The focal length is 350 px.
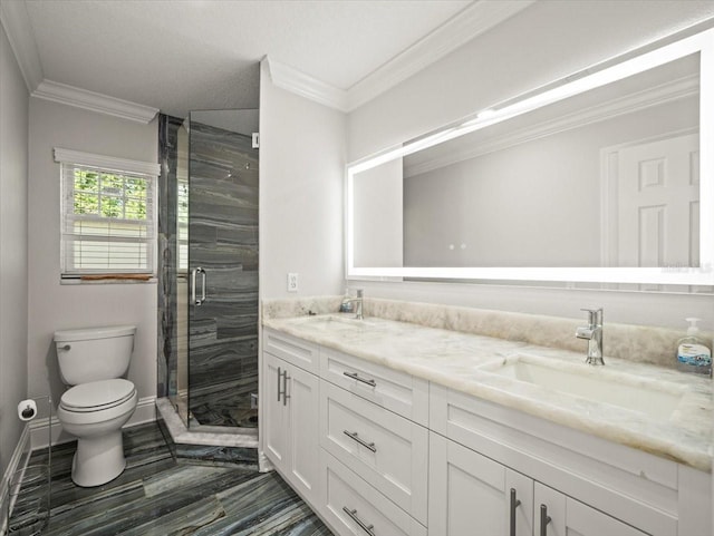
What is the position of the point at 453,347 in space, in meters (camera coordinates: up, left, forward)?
(-0.31, -0.38, 1.37)

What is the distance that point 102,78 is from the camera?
2217mm

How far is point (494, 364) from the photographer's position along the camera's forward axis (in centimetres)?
117

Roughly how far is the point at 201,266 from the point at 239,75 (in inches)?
51.1

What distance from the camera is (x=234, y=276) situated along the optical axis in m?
2.49

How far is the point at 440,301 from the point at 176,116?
253 centimetres

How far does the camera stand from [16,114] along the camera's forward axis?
6.28 feet

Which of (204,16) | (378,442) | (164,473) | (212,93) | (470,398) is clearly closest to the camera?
(470,398)

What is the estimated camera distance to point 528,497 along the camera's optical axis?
32.0 inches

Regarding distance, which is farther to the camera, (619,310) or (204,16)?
(204,16)

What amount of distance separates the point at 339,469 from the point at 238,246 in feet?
5.43

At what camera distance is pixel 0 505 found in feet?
5.13

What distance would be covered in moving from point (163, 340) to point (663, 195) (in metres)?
3.09

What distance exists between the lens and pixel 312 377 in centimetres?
158

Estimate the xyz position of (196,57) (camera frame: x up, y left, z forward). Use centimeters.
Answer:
(122, 93, 201)

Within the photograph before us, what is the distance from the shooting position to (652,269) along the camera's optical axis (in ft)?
3.76

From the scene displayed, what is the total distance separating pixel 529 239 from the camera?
1.48 m

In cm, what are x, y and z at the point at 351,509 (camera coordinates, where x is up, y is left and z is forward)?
(-95, 2, 136)

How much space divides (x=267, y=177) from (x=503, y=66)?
1352 mm

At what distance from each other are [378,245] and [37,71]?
2.32 m

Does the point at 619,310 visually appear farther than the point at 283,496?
No

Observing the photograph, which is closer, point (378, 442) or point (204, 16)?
point (378, 442)

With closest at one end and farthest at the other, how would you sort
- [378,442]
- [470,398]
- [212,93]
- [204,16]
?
[470,398] < [378,442] < [204,16] < [212,93]
